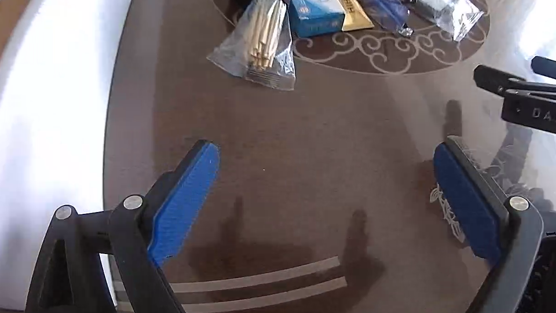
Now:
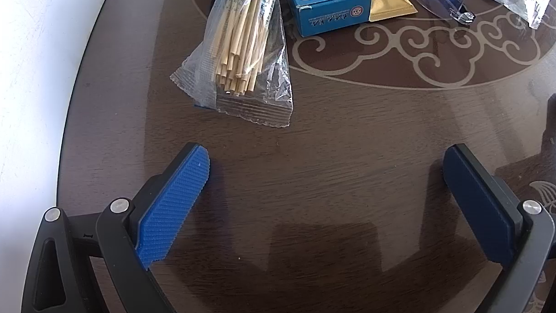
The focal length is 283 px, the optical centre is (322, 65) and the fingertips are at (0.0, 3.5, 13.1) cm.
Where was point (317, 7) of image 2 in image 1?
[310, 19]
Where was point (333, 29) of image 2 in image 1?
[319, 33]
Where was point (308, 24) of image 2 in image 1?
[304, 29]
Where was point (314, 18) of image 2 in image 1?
[308, 26]
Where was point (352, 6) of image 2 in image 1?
[332, 20]
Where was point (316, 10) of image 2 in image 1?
[310, 20]
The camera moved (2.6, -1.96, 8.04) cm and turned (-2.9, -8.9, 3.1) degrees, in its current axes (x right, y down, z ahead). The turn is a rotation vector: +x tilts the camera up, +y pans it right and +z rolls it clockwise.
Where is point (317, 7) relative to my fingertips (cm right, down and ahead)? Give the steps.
Match in image 1: (310, 19)
Lens distortion: small
Without the rotation = (310, 19) rotated by (2.9, 8.9, -3.1) degrees = (351, 3)
Disparity in x = 351 - 317 = 34 px
Pixels from centre = 351 - 322 = 29 px
Depth = (focal length × move right - pixels from centre × move ahead) / disparity = (283 × 2.6 - 29 × 8.04) / 34 = (735.8 - 233.16) / 34 = 502.64 / 34 = 14.8 cm
Right of the camera = (x - centre x) × depth / focal length = (317 - 322) × 14.8 / 283 = -0.3 cm
Down from the camera = (y - centre y) × depth / focal length = (7 - 65) × 14.8 / 283 = -3.0 cm
From the fingertips = (right, down, depth) - fingertips = (-0.3, -3.0, 14.8) - (0.0, 3.5, 13.1) = (-0.3, -6.5, 1.7) cm
Between the fingers? no
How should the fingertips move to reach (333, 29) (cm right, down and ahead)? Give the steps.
Match in image 1: (319, 33)
Lens distortion: small
Without the rotation = (319, 33) rotated by (2.9, 8.9, -3.1) degrees = (361, 17)
Disparity in x = 361 - 333 = 28 px
Pixels from centre = 361 - 322 = 39 px
Depth = (focal length × move right - pixels from centre × move ahead) / disparity = (283 × 2.6 - 39 × 8.04) / 28 = (735.8 - 313.56) / 28 = 422.24 / 28 = 15.1 cm
Right of the camera = (x - centre x) × depth / focal length = (333 - 322) × 15.1 / 283 = 0.6 cm
Down from the camera = (y - centre y) × depth / focal length = (29 - 65) × 15.1 / 283 = -1.9 cm
From the fingertips = (right, down, depth) - fingertips = (0.6, -1.9, 15.1) - (0.0, 3.5, 13.1) = (0.6, -5.4, 2.0) cm
Between the fingers? no
